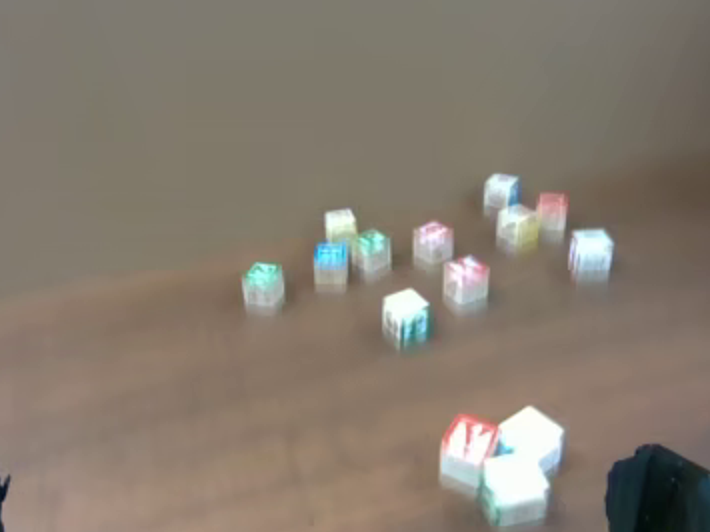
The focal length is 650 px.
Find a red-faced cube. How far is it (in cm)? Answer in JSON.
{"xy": [467, 273], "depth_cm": 59.1}
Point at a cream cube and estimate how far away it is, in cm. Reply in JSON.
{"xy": [529, 433], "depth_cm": 42.2}
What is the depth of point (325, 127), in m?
0.685
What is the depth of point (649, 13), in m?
0.715
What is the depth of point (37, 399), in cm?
53.7
